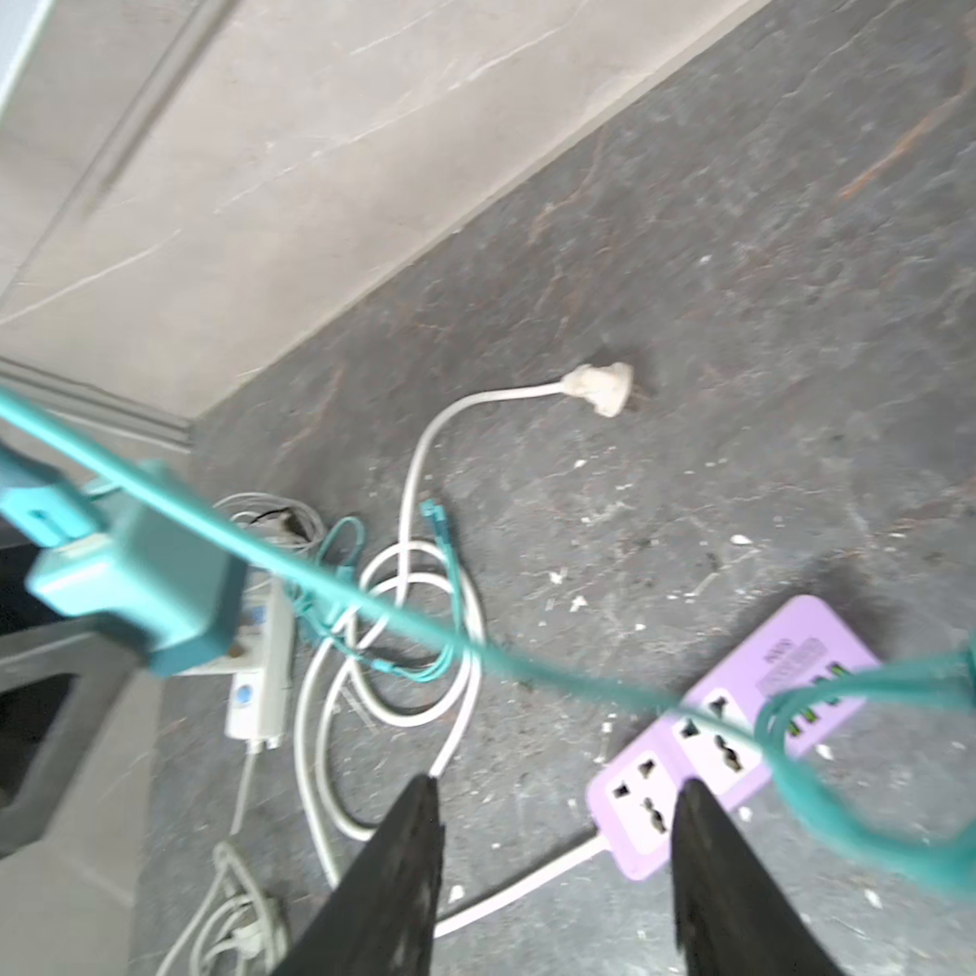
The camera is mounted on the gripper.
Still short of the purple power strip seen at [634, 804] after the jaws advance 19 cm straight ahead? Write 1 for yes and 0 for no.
0
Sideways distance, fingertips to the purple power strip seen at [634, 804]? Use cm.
right 4.2 cm
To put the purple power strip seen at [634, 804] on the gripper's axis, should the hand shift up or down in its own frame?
down
